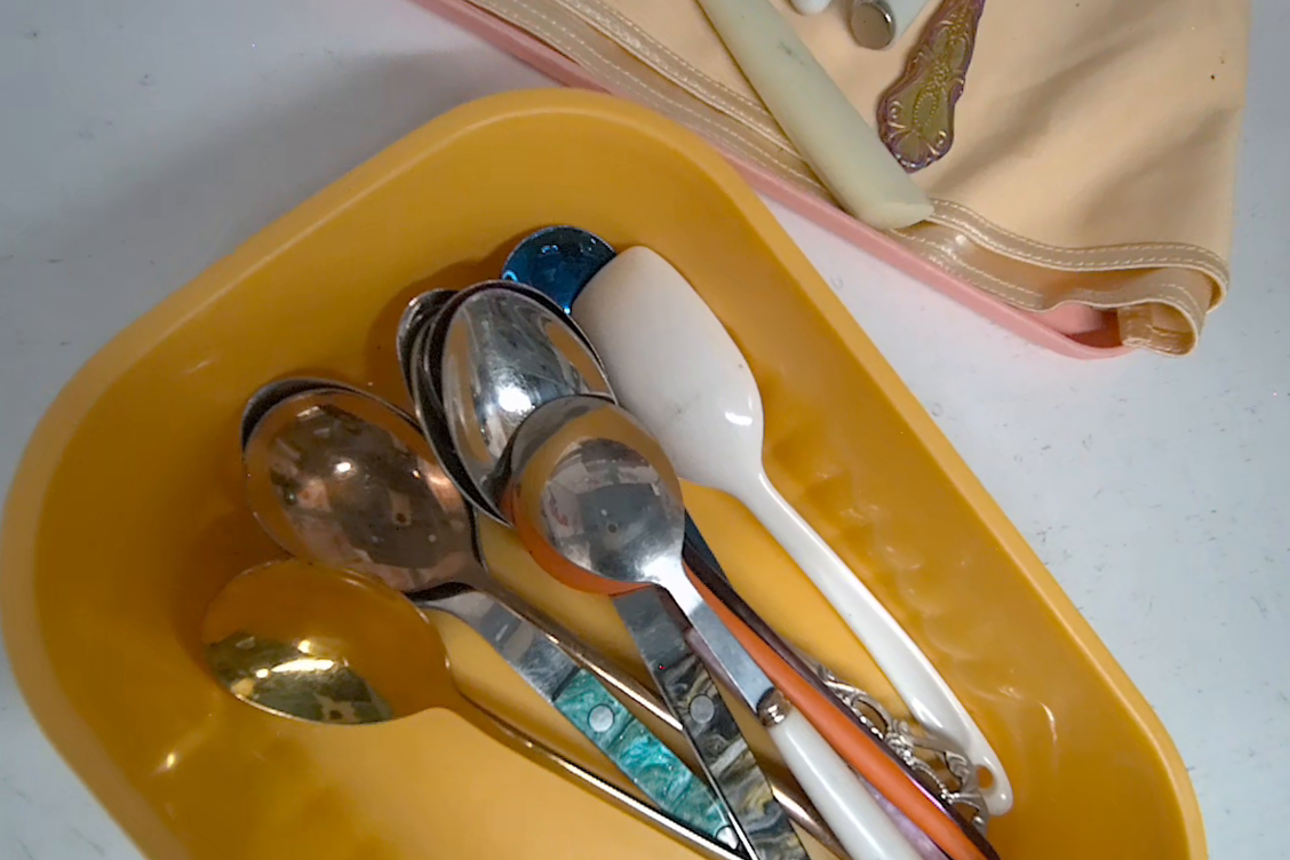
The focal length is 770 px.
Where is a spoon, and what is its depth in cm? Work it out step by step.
Position in the image: (677, 366)
Opposite edges: (601, 271), (1010, 807)
Span in pixels = √((1010 − 601)² + (807 − 271)²) = 674 px
Physical span ≈ 18.4 cm
Distance from the camera = focal length × physical span ÷ span in pixels = 770 × 18.4 ÷ 674 = 21.0 cm
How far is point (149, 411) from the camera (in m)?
0.15
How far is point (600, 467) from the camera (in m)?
0.19
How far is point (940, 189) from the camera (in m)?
0.25
